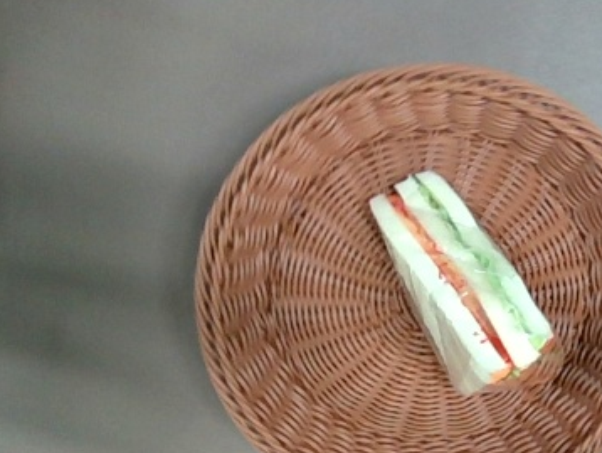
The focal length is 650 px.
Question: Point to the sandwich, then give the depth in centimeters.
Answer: x=461, y=282, 34.9cm

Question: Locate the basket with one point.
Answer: x=295, y=325

